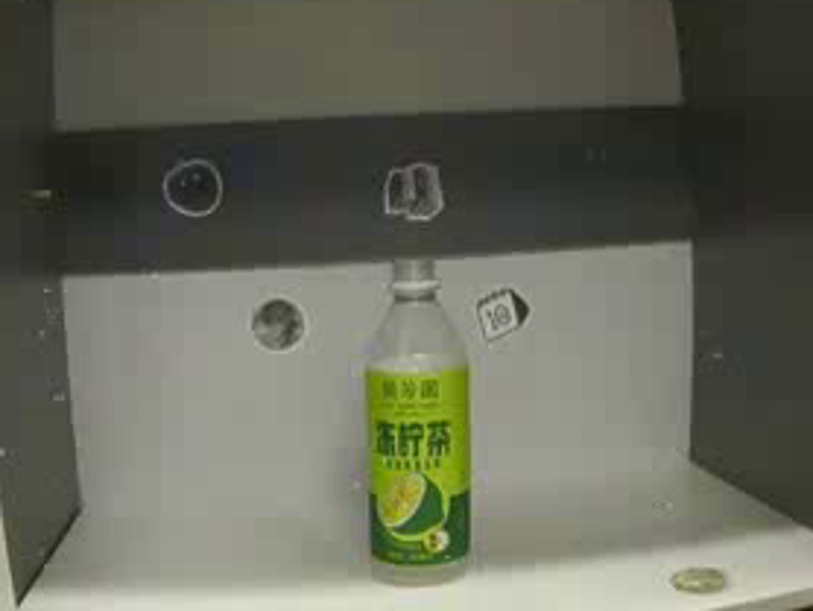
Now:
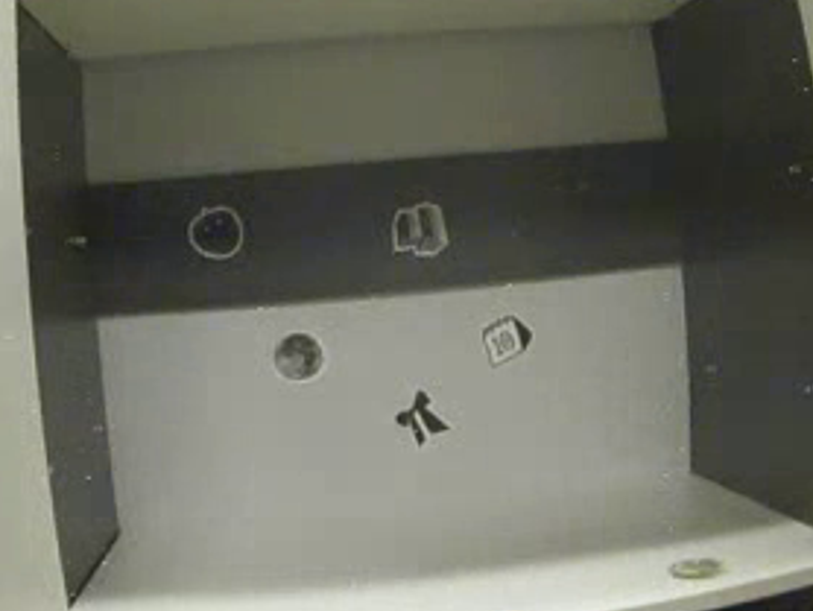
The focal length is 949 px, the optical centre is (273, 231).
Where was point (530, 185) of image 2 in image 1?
[535, 149]
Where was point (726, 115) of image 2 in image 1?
[750, 82]
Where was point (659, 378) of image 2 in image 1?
[662, 364]
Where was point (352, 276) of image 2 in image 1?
[338, 240]
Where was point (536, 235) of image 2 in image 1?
[539, 203]
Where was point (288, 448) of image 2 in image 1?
[264, 426]
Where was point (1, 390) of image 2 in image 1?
out of view
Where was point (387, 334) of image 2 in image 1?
[374, 304]
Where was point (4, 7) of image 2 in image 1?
out of view
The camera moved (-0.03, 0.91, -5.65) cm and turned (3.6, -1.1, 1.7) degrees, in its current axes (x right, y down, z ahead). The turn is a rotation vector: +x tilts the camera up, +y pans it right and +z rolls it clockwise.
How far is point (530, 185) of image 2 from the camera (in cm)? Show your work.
Same point in image 1: (535, 149)
Lens distortion: too large to triangulate
Estimated depth ≈ 71.5 cm
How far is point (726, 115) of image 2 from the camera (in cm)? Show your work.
Same point in image 1: (750, 82)
Lens distortion: too large to triangulate
Estimated depth ≈ 60.5 cm
